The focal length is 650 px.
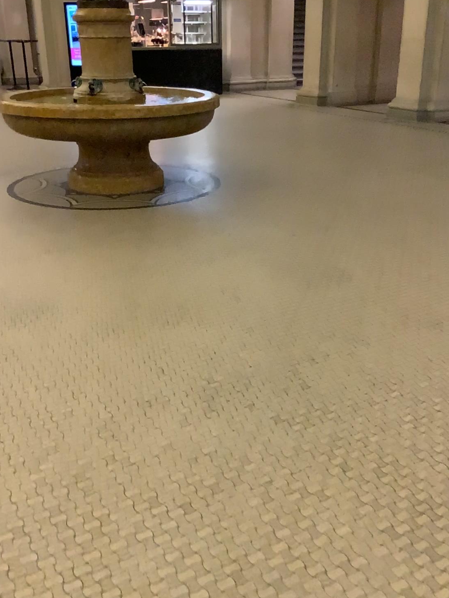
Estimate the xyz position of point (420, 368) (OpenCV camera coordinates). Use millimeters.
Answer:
(846, 301, 2786)

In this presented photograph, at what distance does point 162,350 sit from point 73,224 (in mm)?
2240

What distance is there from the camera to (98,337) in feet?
10.1

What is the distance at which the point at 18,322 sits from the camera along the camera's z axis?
3269 mm

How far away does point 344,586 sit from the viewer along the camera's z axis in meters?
1.69

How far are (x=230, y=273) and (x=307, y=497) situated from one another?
205 centimetres

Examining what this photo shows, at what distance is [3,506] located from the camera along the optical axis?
6.54 ft

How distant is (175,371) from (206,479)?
742 millimetres

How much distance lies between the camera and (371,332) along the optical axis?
313 cm

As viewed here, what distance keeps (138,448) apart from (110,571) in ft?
1.85

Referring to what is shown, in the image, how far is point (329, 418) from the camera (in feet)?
8.00

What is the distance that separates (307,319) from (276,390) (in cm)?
73

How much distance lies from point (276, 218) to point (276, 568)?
3.52 m

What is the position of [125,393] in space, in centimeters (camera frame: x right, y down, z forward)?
(-39, 38, 262)

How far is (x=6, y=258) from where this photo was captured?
4.21m

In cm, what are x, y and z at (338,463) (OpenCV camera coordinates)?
(38, 56, 217)

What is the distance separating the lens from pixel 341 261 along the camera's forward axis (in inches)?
162

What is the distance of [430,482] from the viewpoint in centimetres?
207
